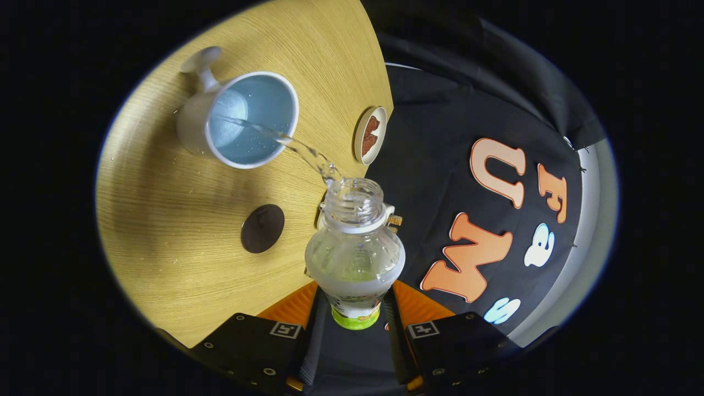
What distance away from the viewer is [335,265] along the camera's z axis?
0.089 m

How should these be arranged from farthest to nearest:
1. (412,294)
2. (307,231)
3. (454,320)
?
(307,231), (412,294), (454,320)

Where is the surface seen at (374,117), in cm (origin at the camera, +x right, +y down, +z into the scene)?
(5.3, -29.7, 47.3)

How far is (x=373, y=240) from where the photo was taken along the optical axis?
9.2cm

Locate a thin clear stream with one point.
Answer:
(297,148)

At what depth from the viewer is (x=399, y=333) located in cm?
6.6

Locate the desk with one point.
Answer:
[165,231]

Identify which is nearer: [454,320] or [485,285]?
[454,320]

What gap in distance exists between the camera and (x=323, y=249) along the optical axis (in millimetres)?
94

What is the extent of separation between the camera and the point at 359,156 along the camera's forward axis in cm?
46.7

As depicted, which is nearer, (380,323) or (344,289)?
(344,289)

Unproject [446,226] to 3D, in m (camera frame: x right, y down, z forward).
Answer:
(0.317, 0.088, 0.582)

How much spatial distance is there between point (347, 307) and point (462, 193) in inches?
24.85

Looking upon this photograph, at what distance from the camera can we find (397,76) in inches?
26.94

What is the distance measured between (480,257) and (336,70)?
758mm

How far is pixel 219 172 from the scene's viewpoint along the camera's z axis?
5.56 inches

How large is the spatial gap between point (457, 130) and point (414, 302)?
0.776 m

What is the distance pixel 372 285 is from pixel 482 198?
0.665 meters

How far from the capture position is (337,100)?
0.275 meters

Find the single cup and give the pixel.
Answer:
(244, 114)
